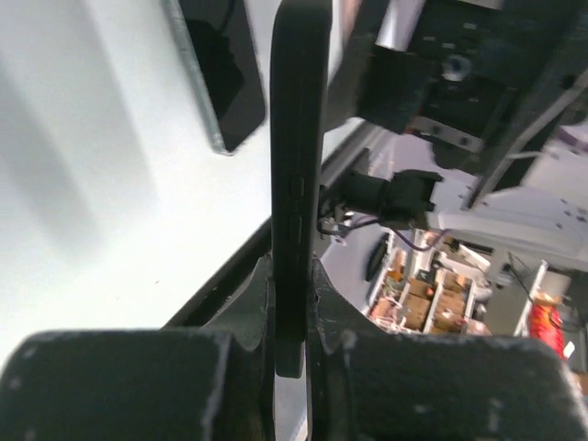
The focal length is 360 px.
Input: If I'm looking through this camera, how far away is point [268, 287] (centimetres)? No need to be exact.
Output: 11
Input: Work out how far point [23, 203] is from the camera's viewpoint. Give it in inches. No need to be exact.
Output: 7
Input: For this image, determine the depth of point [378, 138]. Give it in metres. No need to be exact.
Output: 0.72
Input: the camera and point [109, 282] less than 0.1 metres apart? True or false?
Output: false
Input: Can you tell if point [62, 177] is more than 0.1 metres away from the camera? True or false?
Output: true
